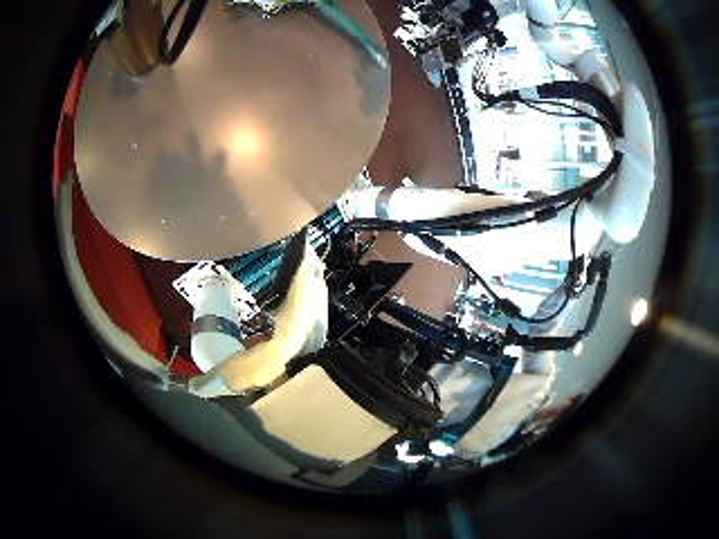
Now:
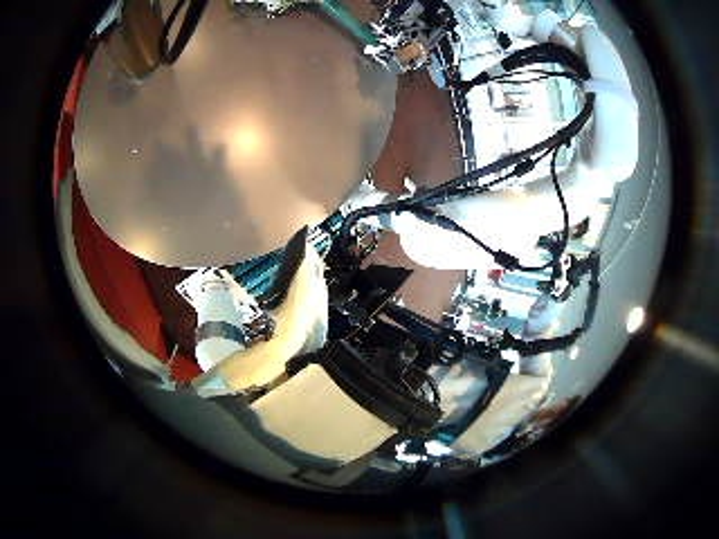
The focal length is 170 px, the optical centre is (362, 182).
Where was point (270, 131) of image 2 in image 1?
[267, 127]
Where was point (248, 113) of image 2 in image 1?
[246, 113]
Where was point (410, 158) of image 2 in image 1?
[409, 158]
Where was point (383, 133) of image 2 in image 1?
[378, 130]
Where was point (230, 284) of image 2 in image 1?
[227, 279]
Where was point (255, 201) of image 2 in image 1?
[252, 195]
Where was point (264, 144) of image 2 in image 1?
[262, 144]
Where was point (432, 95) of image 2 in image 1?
[428, 94]
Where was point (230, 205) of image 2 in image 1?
[228, 199]
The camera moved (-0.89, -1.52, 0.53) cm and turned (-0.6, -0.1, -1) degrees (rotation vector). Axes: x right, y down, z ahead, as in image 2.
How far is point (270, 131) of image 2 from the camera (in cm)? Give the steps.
Match in image 1: (267, 127)
Lens distortion: too large to triangulate
Depth ~ 27.4 cm
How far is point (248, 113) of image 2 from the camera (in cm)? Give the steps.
Match in image 1: (246, 113)
Lens distortion: too large to triangulate
Depth ~ 24.6 cm
